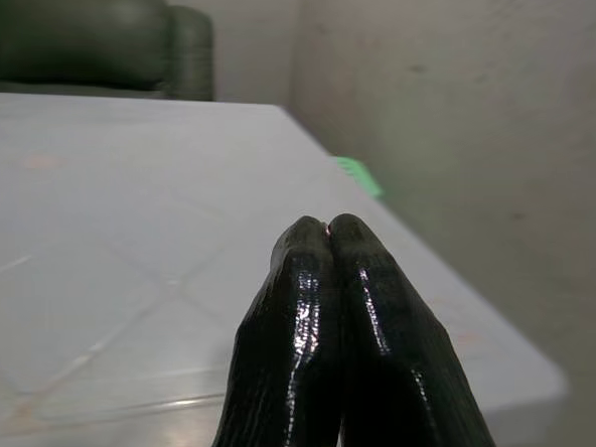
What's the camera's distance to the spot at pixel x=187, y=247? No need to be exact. approximately 34 centimetres
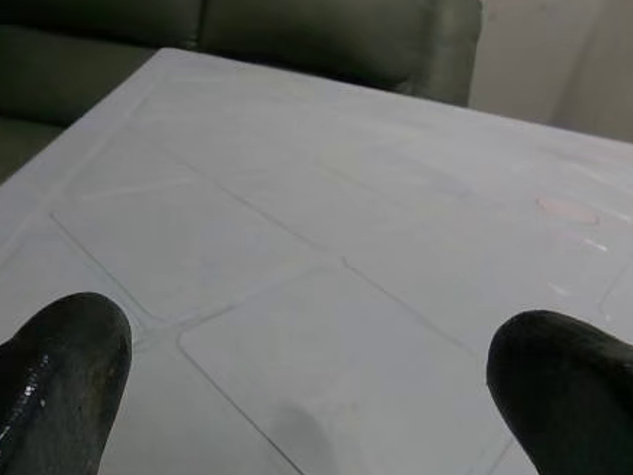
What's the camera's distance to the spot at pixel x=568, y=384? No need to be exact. approximately 8 centimetres
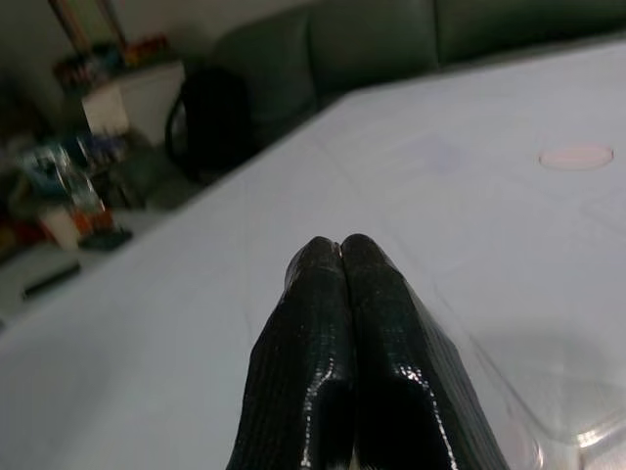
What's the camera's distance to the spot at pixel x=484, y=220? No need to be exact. approximately 27 centimetres
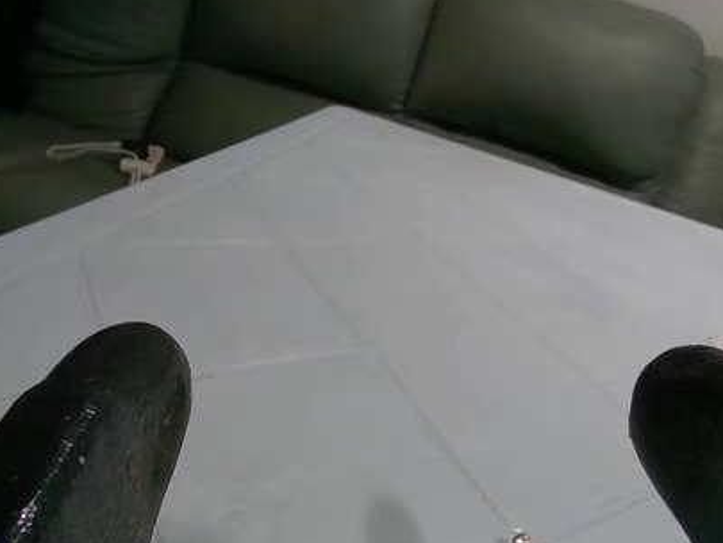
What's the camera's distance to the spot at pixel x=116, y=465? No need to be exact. approximately 7 centimetres
